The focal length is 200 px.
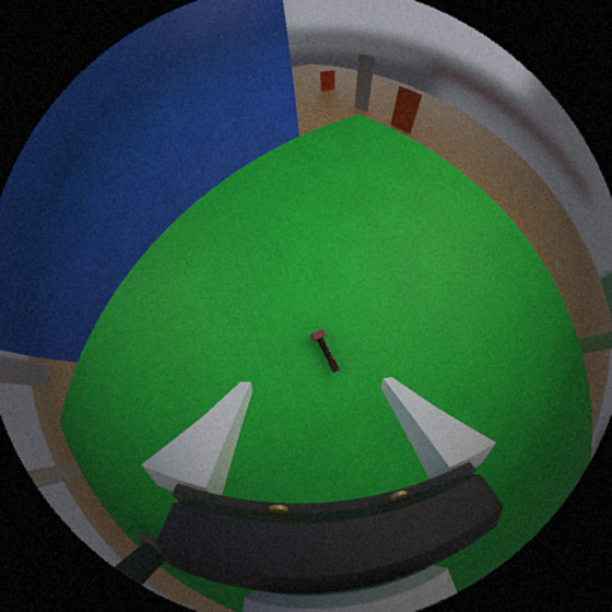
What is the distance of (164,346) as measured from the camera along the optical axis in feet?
0.644

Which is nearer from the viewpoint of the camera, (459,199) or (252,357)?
(252,357)

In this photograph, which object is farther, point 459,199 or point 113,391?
point 459,199

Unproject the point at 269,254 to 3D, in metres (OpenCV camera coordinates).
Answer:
(-0.040, -0.057, 0.215)

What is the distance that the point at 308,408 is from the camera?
0.174 metres

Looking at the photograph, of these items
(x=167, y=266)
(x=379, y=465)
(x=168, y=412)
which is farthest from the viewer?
(x=167, y=266)

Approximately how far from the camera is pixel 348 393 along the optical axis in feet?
0.573

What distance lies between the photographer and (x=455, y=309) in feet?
0.610

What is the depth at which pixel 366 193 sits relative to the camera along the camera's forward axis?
230 mm

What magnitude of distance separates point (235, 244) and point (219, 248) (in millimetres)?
22

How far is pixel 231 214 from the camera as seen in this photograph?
234 millimetres

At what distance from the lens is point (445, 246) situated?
0.205m

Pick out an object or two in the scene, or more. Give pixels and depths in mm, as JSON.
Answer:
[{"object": "bolt", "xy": [325, 349], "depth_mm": 178}]

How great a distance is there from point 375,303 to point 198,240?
22.8 centimetres

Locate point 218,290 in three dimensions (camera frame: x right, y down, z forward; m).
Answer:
(-0.097, -0.018, 0.208)

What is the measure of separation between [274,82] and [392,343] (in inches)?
25.10

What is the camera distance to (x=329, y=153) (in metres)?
0.256

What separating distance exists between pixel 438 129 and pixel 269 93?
2247mm
